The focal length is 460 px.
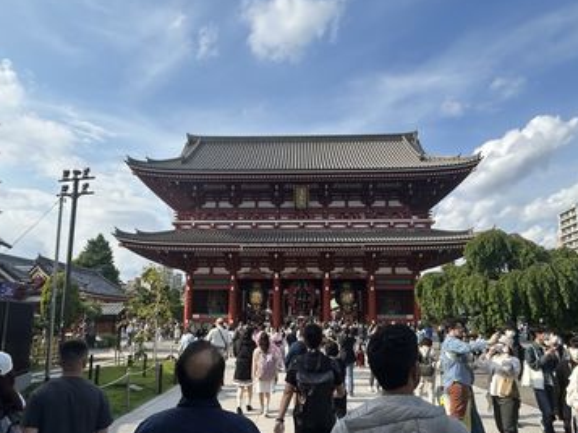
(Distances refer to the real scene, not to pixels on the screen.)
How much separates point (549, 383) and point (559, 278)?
876cm

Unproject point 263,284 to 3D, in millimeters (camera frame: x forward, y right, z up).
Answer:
(24675, -1392, -3720)

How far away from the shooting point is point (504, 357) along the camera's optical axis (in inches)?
251

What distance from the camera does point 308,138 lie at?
105ft

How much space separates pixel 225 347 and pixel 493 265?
11882 millimetres

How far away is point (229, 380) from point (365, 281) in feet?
41.8

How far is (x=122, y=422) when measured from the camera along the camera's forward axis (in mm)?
8416

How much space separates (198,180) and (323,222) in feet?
23.4

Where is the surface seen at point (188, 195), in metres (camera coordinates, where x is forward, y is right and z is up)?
(26.12, -5.65, 1.11)

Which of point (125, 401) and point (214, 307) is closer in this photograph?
point (125, 401)

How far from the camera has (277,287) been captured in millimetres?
23724

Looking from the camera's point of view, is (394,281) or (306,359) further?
(394,281)

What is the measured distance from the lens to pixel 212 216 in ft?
83.7

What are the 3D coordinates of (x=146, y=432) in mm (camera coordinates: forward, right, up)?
(1968, -628, -952)

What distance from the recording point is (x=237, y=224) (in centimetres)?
2529

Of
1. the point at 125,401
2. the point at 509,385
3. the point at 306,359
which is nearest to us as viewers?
the point at 306,359

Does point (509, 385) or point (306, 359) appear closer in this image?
point (306, 359)

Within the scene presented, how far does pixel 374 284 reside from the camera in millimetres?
23780

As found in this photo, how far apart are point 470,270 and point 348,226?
764 cm

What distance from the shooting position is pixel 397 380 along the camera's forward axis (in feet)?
6.74

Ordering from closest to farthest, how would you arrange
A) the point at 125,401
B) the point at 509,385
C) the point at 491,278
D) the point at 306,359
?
1. the point at 306,359
2. the point at 509,385
3. the point at 125,401
4. the point at 491,278

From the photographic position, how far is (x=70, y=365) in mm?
3026

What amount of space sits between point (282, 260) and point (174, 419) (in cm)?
2237
